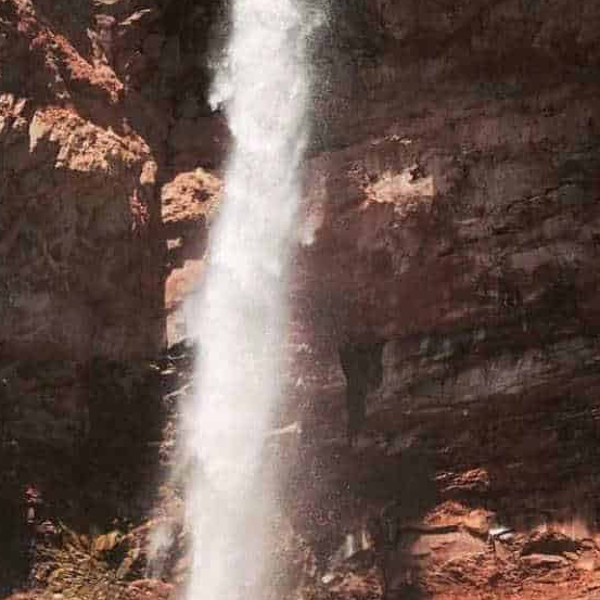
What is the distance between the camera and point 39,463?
2021 cm

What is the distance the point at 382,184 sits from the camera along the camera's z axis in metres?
21.1

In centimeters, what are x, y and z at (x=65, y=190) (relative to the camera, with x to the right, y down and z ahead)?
(-455, -213, 2038)

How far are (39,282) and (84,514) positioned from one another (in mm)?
4588

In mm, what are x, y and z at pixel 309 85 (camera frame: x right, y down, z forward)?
(212, -4611, 22411)

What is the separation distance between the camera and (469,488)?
19892mm

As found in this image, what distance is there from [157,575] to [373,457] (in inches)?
189

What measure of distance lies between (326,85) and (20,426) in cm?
939

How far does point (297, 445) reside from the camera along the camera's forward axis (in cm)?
2124

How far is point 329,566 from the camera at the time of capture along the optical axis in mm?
20273

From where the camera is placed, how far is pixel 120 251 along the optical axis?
835 inches

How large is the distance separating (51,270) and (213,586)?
6.89m

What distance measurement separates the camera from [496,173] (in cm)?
2027

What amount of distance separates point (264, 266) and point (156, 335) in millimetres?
2678

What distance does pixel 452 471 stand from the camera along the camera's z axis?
20051 millimetres

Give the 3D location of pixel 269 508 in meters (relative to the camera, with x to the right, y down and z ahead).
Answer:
(-0.60, 4.16, 20.94)

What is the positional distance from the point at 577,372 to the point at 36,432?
10288mm

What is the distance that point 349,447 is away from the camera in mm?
20894
